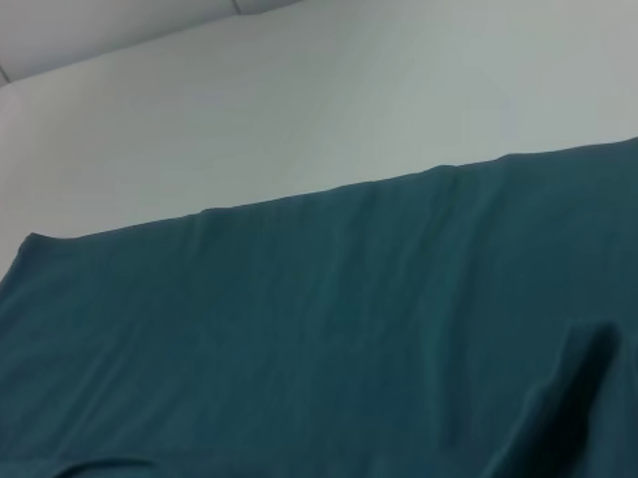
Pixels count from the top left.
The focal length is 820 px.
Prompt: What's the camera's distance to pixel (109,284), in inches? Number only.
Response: 23.9

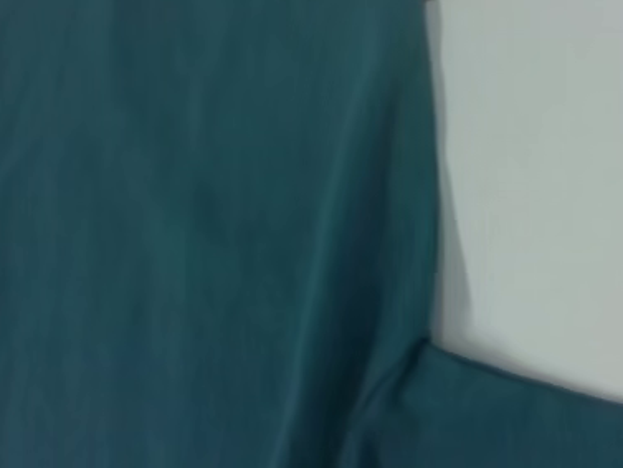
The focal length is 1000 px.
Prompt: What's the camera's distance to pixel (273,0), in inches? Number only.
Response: 13.6

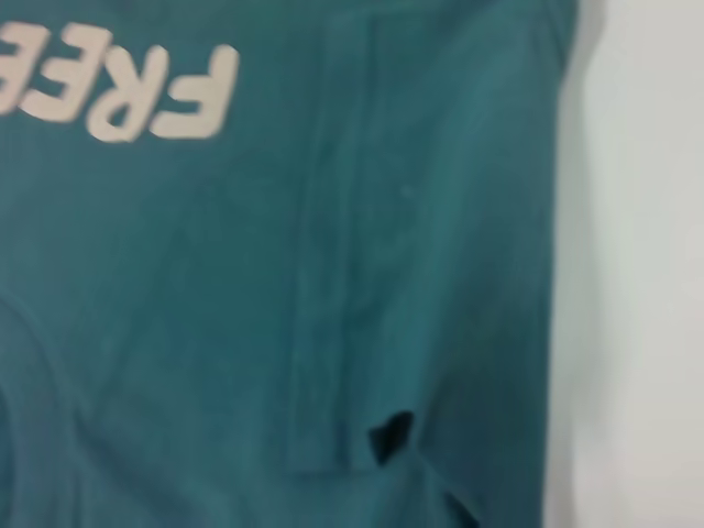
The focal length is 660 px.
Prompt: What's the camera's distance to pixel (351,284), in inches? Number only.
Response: 10.1

